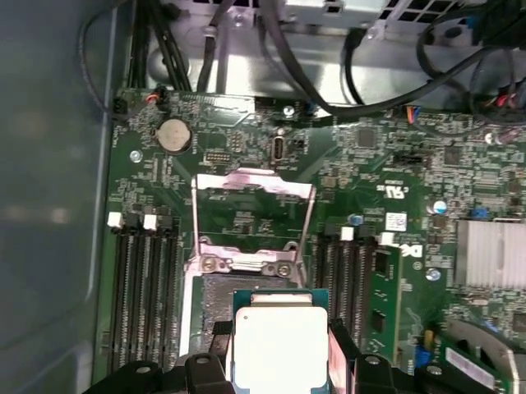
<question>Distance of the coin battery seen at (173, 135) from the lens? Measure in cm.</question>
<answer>20.1 cm</answer>
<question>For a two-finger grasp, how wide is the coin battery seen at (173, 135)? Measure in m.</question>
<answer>0.022 m</answer>
